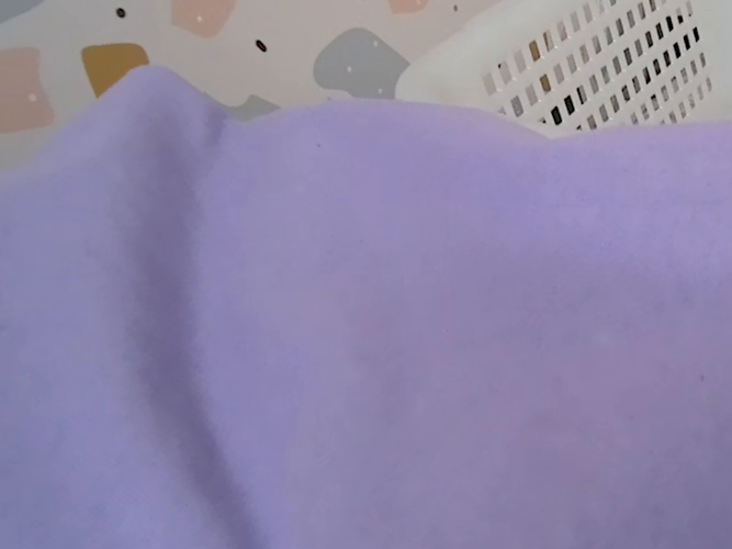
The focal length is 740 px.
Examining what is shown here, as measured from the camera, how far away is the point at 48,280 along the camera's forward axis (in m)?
0.145

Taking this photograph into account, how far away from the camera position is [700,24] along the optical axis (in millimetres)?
364

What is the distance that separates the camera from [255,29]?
0.325 m

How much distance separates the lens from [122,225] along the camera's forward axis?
0.151 metres

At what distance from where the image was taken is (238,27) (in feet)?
1.050

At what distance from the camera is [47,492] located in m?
0.122

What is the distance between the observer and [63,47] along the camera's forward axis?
0.282m

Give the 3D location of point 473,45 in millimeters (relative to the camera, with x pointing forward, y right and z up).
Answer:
(282, 42, 81)

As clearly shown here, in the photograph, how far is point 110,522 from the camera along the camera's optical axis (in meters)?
0.116

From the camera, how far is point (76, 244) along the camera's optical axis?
0.490 ft

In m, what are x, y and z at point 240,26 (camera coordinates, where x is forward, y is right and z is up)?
(0.320, -0.044, 0.091)
